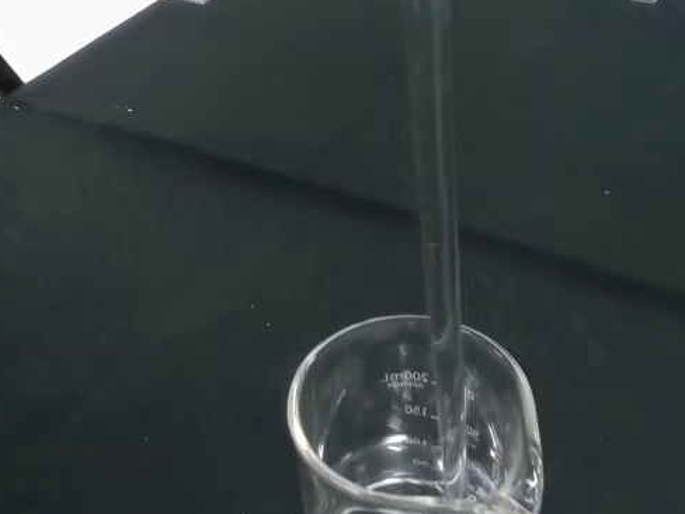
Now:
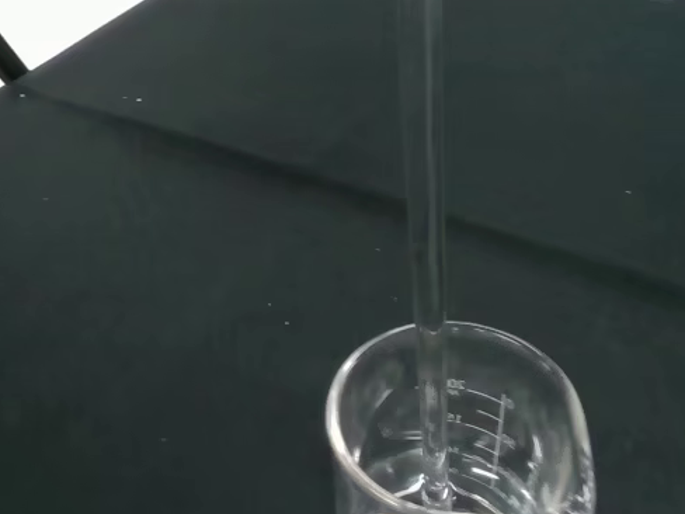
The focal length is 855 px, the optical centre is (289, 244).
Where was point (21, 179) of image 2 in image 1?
[13, 188]
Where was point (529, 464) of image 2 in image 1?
[492, 454]
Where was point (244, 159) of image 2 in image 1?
[231, 166]
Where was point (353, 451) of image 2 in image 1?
[316, 446]
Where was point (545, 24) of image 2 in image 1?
[529, 30]
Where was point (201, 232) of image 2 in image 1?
[187, 237]
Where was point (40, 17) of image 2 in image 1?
[46, 33]
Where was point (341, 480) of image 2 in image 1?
[305, 474]
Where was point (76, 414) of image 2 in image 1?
[61, 416]
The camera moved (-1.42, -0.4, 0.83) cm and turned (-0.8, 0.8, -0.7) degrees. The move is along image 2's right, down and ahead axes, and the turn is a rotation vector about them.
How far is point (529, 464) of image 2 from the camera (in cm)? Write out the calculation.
In image 1: (492, 454)
Lens distortion: small
Corrected for the turn = (492, 454) rotated by (0.8, -0.8, 0.7) degrees = (476, 443)
Parallax in x = 476 − 529 = -53 px
Pixels from centre = 476 − 289 = 187 px
Depth = (focal length × move right − pixels from centre × move ahead) / parallax = (855 × (-1.42) − 187 × 0.83) / (-53) = (-1214.1 − 155.21) / (-53) = -1369.31 / (-53) = 25.8 cm
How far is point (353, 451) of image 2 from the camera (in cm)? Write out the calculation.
In image 1: (316, 446)
Lens distortion: small
Corrected for the turn = (316, 446) rotated by (0.8, -0.8, 0.7) degrees = (302, 434)
Parallax in x = 302 − 353 = -51 px
Pixels from centre = 302 − 289 = 13 px
Depth = (focal length × move right − pixels from centre × move ahead) / parallax = (855 × (-1.42) − 13 × 0.83) / (-51) = (-1214.1 − 10.79) / (-51) = -1224.89 / (-51) = 24.0 cm
